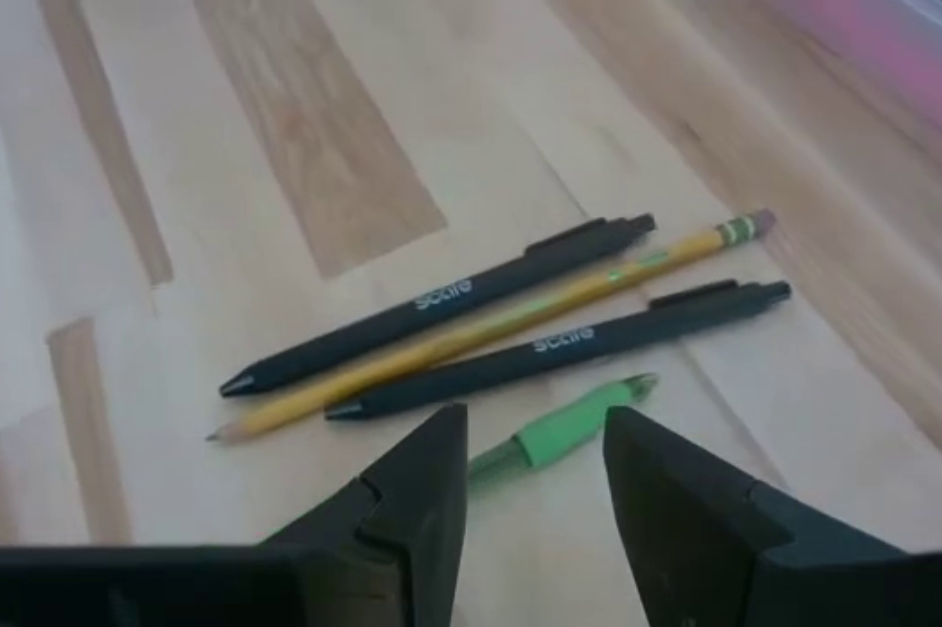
[INFO] alignment offset from the gripper's centerline to the green pen seen at (563, 428) (m; positive means right and down): (0.012, 0.028)
[INFO] the yellow pencil seen at (482, 329) horizontal side vs hand: left
[INFO] fingertip advance needed to reach the yellow pencil seen at (482, 329) (m): 0.073
[INFO] the green pen seen at (563, 428) forward offset from the fingertips along the approach axis (m): 0.047
